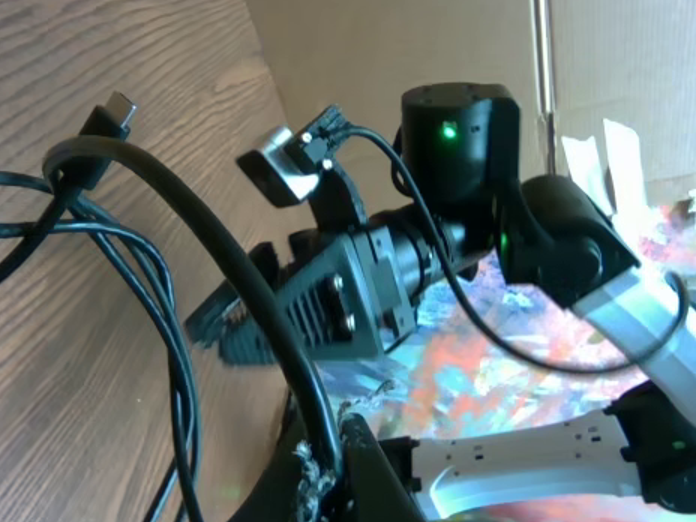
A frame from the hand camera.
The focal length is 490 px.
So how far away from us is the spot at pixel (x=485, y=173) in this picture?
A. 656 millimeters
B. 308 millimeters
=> B.
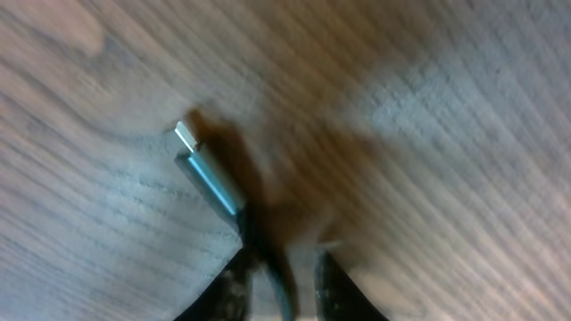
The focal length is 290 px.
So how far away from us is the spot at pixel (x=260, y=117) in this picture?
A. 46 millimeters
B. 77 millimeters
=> B.
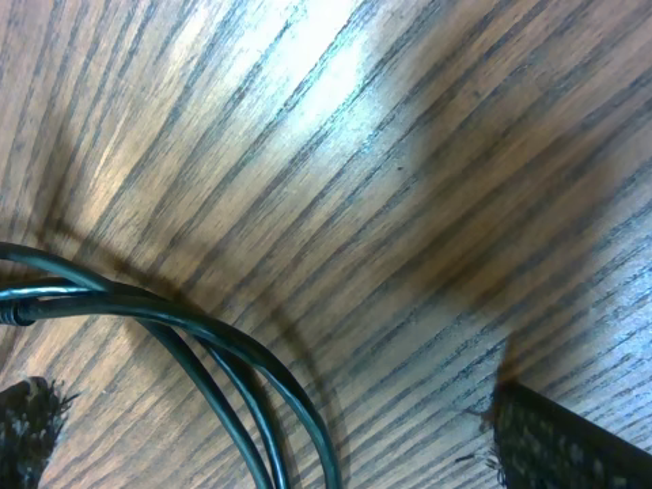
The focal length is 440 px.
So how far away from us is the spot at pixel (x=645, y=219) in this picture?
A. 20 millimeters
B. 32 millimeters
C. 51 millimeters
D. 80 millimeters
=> D.
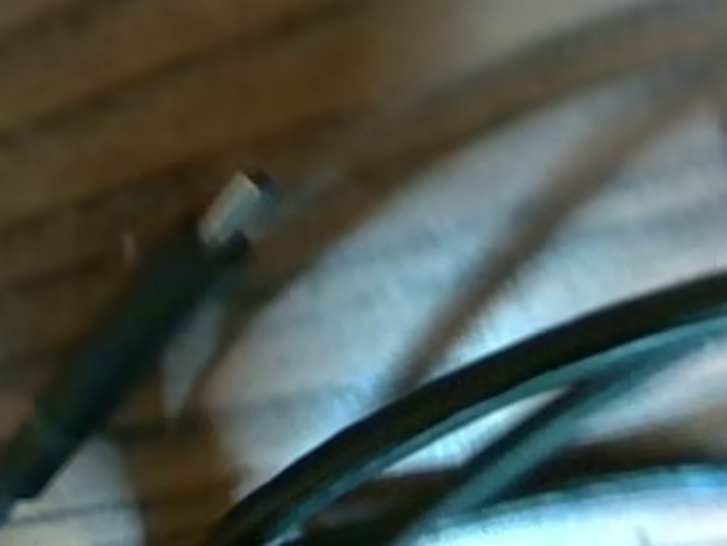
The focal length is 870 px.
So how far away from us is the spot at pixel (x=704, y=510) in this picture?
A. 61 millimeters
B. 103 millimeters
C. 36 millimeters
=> B.
